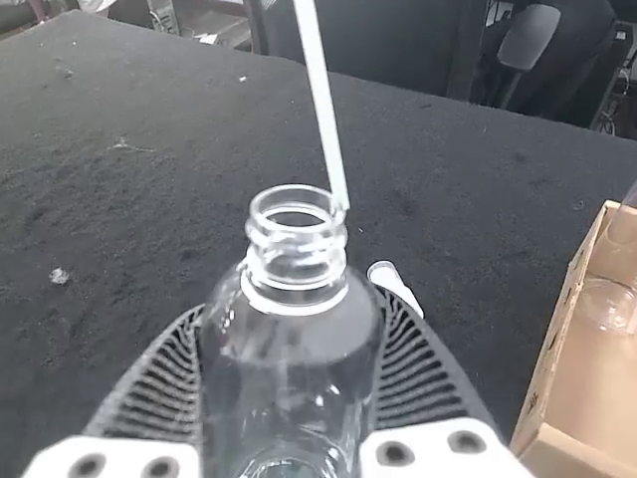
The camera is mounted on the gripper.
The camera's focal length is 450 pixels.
Which one is closer to the lens, the spot at pixel column 81, row 233 or the spot at pixel column 275, row 121, in this image?
=> spot at pixel column 81, row 233
whether the spot at pixel column 478, row 424 is farther from the viewer than the spot at pixel column 318, row 170
=> nope
Which object lies further away from the lens, the spot at pixel column 304, row 154 or the spot at pixel column 263, row 99?
=> spot at pixel column 263, row 99
How far into the scene is the spot at pixel column 423, row 360, counting from the camera? I need it in meters. Leave out the unit.
=> 0.100
Based on this photo, what's the distance between the spot at pixel column 81, row 233 and the spot at pixel column 263, row 99? I need it in meters. Leave out the unit.
=> 0.240
